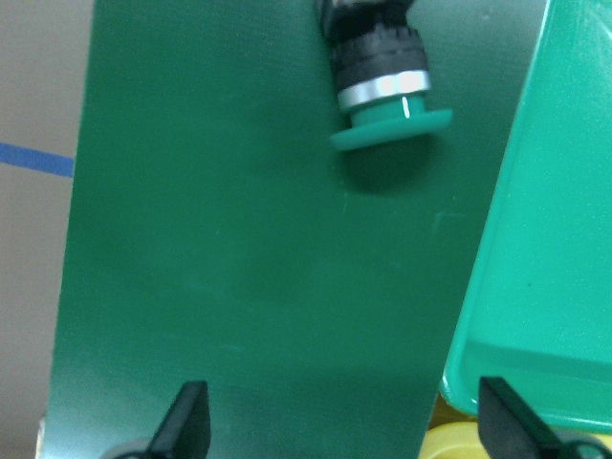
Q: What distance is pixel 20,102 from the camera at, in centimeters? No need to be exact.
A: Approximately 22 cm.
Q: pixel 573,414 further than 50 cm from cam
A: no
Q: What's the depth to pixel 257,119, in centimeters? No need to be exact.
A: About 16 cm from the camera.
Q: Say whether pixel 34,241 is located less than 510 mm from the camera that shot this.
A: yes
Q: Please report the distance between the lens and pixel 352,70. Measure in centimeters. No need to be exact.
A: Around 14 cm.
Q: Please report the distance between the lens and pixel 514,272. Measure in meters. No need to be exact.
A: That's 0.24 m.
